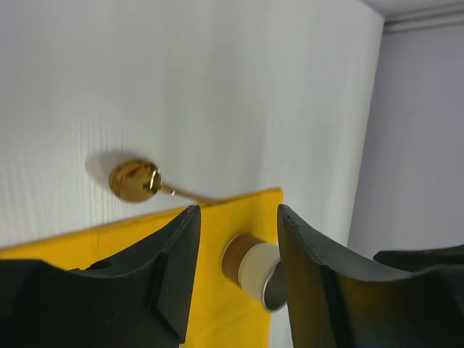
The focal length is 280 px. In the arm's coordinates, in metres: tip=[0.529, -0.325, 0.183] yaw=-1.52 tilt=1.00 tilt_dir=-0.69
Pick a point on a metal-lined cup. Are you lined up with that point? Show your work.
Metal-lined cup: pixel (250, 262)
Spot straight below the gripper: (126, 175)
Error right in the picture ~ 0.133 m
Error up in the picture ~ -0.125 m
Picture right, in the arm's axes = (cos(yaw), sin(yaw)) = (cos(-1.52), sin(-1.52)) = (0.051, -0.999)
Picture up, in the arm's axes = (-sin(yaw), cos(yaw)) = (0.999, 0.051)
Move = error right * picture right + error up * picture up = 0.133 * (0.051, -0.999) + (-0.125) * (0.999, 0.051) = (-0.118, -0.139) m
New position = tip + move = (0.529, -0.325) + (-0.118, -0.139) = (0.411, -0.464) m
Length of the move = sqrt((-0.118)**2 + (-0.139)**2) = 0.182 m
Lined up (within 0.02 m)? 0.182 >= 0.02, so no
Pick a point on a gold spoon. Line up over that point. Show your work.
Gold spoon: pixel (135, 180)
Spot straight below the gripper: (126, 175)
Error right in the picture ~ 0.008 m
Error up in the picture ~ -0.005 m
Picture right, in the arm's axes = (cos(yaw), sin(yaw)) = (cos(-1.52), sin(-1.52)) = (0.051, -0.999)
Picture up, in the arm's axes = (-sin(yaw), cos(yaw)) = (0.999, 0.051)
Move = error right * picture right + error up * picture up = 0.008 * (0.051, -0.999) + (-0.005) * (0.999, 0.051) = (-0.005, -0.008) m
New position = tip + move = (0.529, -0.325) + (-0.005, -0.008) = (0.524, -0.333) m
Length of the move = sqrt((-0.005)**2 + (-0.008)**2) = 0.009 m
Lined up before moving (within 0.02 m)? 0.009 < 0.02, so yes
